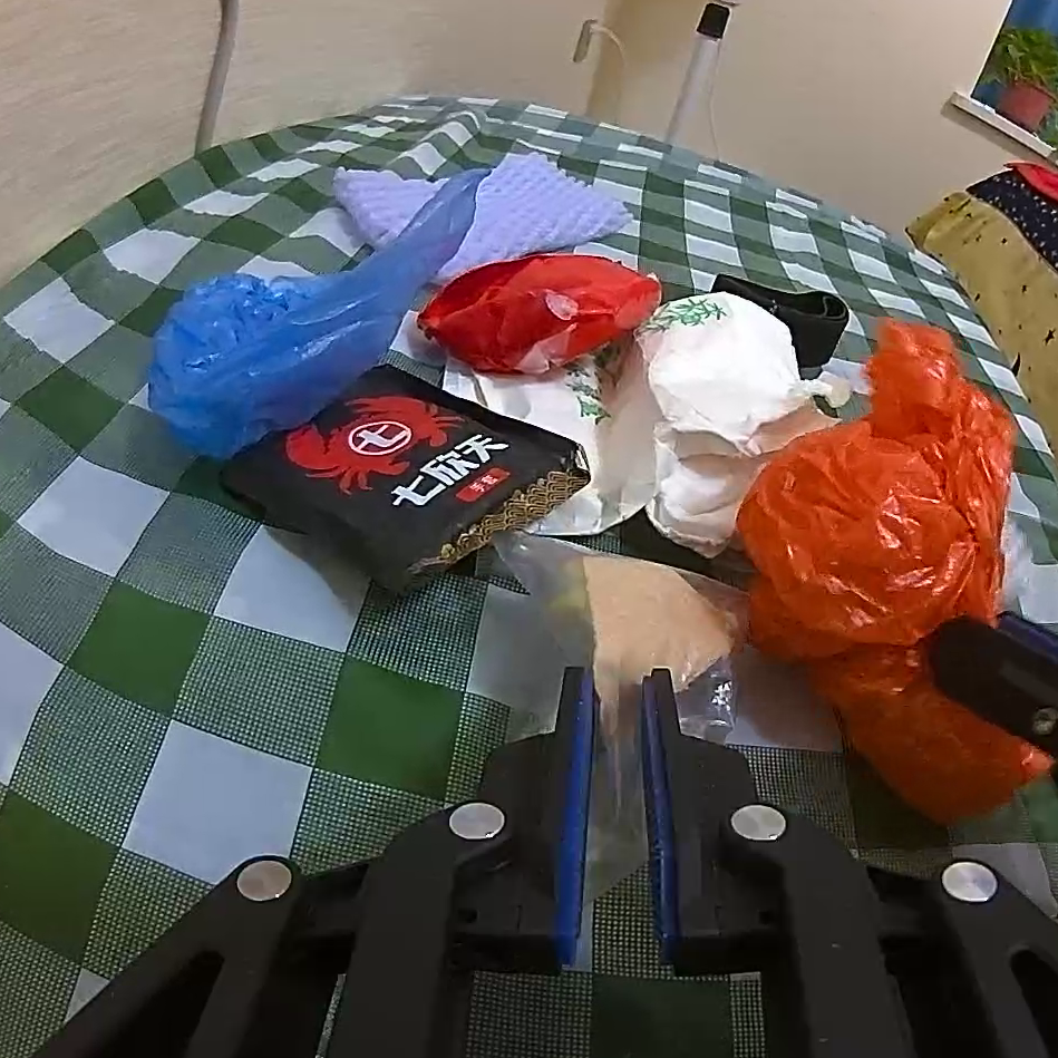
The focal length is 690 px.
Sharing only one half of the picture, right or left, which half would mostly show the blue plastic bag at 250,356?
left
Does the part of the blue plastic bag at 250,356 fall inside the left half of the frame?
yes
